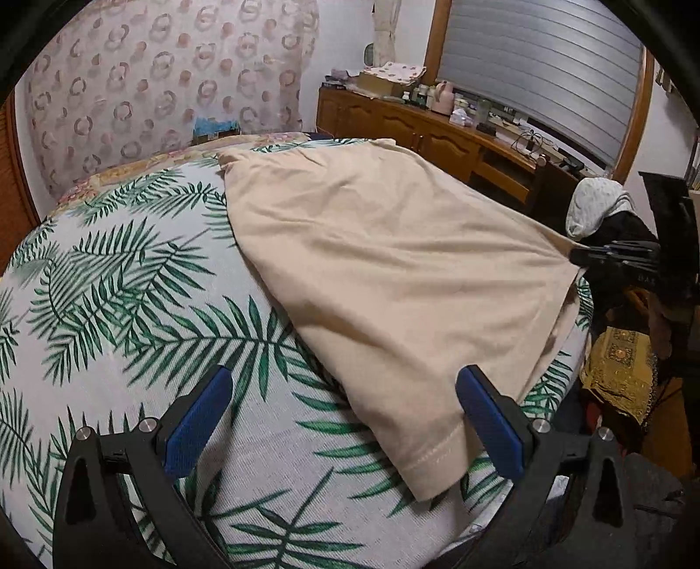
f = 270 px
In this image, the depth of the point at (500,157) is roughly 102.9 centimetres.
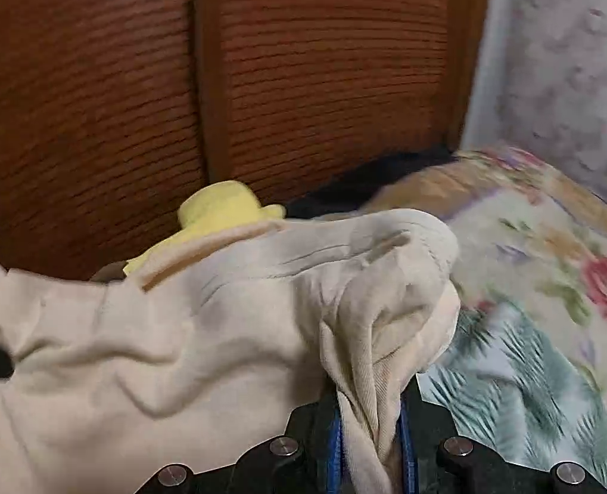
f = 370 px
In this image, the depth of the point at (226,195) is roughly 41.0 centimetres.
